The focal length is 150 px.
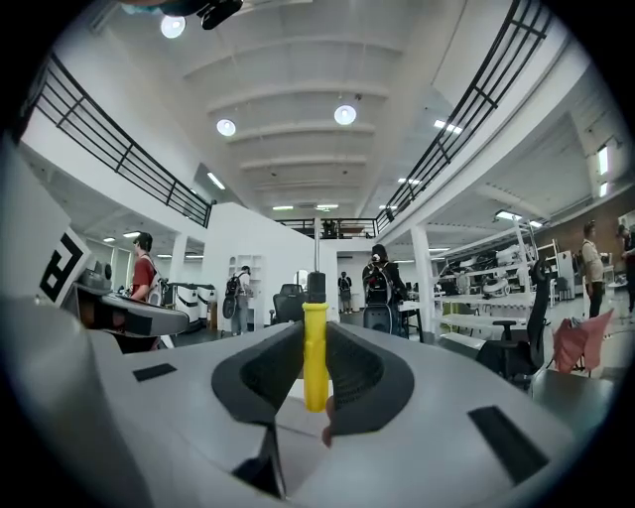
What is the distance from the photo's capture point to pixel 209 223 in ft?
12.704

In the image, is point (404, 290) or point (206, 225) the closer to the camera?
point (404, 290)

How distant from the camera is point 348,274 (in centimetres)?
524.5

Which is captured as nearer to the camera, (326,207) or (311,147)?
(311,147)

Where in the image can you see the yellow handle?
(315, 358)

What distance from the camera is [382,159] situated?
415.3 centimetres

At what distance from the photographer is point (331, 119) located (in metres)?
3.704

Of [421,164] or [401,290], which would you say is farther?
[421,164]

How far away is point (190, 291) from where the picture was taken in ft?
8.185

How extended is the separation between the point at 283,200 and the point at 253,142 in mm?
3372

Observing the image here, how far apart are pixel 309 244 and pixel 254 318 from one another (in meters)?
2.189

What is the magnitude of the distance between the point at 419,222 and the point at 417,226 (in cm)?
17.5

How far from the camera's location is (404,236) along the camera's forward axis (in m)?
3.619

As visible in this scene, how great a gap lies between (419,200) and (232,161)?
617.3 cm

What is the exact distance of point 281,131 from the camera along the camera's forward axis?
3.976 meters

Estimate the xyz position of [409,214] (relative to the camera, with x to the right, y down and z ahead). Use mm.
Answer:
(2002, -805, 2940)

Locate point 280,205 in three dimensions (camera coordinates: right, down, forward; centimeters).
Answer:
(-197.2, -240.6, 758.0)

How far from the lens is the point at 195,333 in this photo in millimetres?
2296
